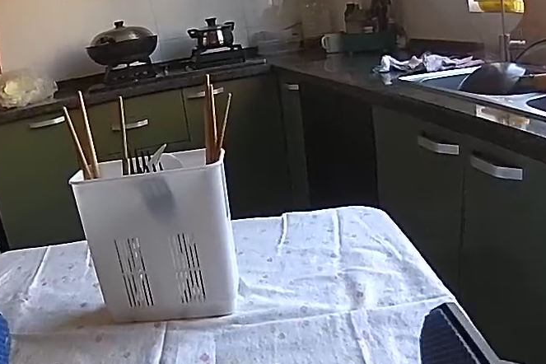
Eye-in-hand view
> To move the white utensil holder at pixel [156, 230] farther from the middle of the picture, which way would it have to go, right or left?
left
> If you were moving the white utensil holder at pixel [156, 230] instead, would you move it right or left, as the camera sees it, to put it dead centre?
right
